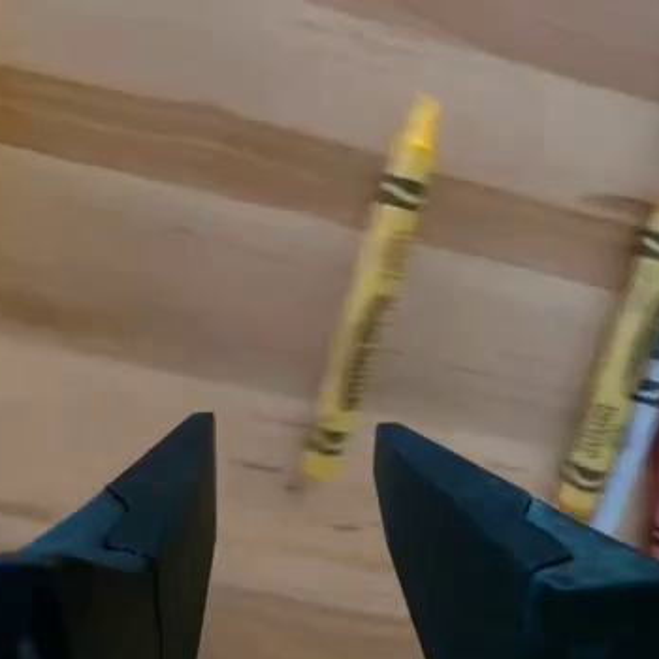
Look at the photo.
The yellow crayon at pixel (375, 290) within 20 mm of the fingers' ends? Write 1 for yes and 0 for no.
0
